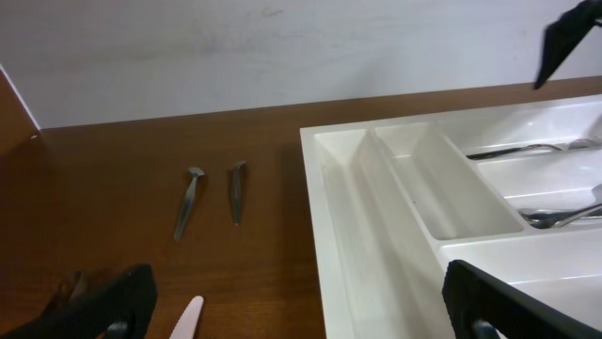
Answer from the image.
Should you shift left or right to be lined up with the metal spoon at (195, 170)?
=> left
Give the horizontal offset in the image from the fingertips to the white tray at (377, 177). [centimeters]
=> 9.2 right
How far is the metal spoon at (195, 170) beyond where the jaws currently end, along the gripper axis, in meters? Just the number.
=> 0.322
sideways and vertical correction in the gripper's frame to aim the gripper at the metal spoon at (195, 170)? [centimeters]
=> 15.3 left, then 12.1 down
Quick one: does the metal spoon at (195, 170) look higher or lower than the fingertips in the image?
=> higher
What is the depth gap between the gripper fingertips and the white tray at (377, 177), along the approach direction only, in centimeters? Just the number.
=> 26.1
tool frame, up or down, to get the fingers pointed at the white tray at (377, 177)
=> down
